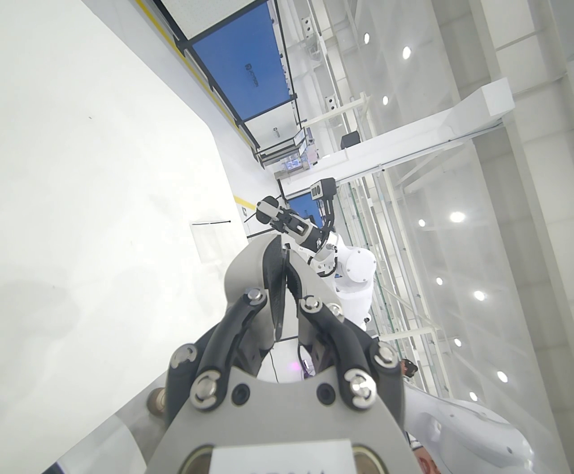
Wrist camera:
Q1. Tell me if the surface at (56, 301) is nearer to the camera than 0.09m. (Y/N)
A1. N

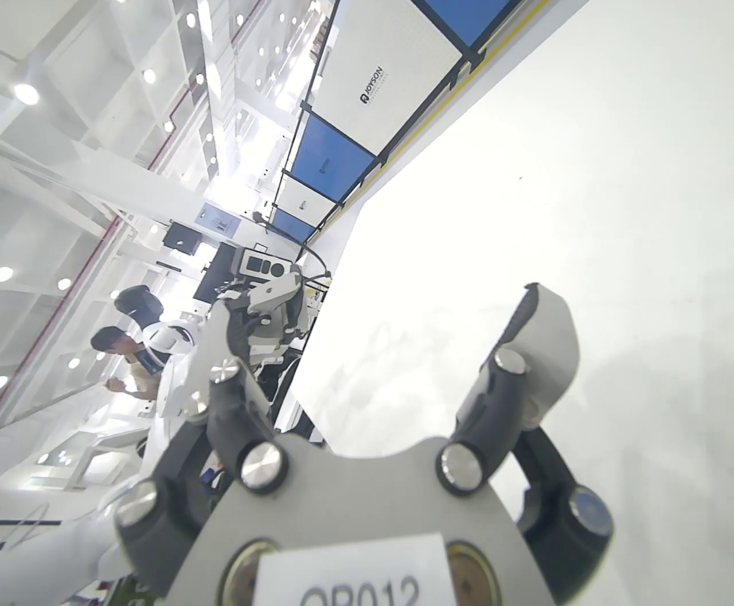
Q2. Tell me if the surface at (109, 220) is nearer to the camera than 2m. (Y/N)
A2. N

